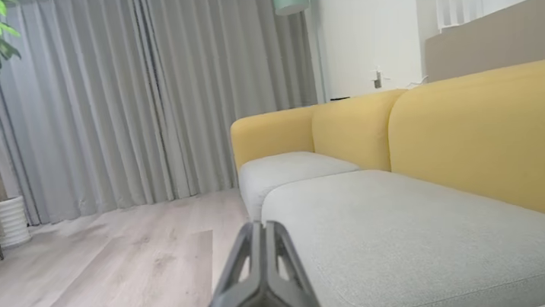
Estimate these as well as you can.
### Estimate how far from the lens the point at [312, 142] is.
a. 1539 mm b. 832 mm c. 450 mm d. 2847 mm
d.

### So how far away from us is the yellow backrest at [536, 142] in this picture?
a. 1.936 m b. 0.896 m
b.

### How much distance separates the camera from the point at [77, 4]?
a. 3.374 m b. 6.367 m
a.

